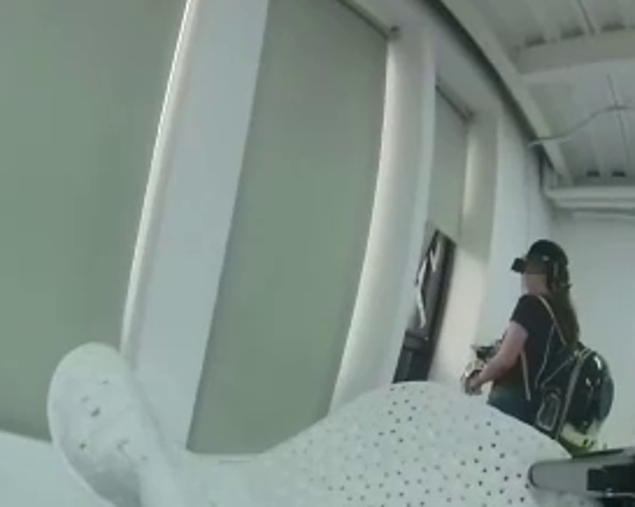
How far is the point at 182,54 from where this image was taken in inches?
42.82

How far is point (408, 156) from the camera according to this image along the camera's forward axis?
1.76 meters

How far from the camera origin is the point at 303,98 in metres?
1.50

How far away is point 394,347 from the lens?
5.140 ft

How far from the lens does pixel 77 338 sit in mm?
820

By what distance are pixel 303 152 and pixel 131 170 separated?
71.3 cm

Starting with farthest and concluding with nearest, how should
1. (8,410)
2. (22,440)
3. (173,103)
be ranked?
1. (173,103)
2. (8,410)
3. (22,440)

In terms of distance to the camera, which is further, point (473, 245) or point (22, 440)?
point (473, 245)

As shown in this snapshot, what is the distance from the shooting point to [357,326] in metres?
1.66

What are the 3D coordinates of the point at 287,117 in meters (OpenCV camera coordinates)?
(-0.095, -0.533, 1.437)

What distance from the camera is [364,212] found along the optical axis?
173.6 cm

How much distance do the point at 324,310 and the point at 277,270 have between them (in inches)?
12.13

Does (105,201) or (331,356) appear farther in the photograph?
(331,356)

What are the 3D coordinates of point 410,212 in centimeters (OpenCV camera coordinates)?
(40.6, -18.1, 167.7)

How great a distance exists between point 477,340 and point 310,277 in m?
1.35

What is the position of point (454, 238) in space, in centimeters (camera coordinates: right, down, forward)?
(87.3, -11.5, 242.1)

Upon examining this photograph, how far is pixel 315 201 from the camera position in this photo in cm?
151.8

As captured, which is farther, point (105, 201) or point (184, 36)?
point (184, 36)

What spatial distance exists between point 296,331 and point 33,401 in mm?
1019

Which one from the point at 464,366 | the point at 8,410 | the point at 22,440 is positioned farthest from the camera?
the point at 464,366

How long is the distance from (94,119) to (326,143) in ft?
3.08

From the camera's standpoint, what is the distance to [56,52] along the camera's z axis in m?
0.84

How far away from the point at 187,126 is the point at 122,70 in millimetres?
300
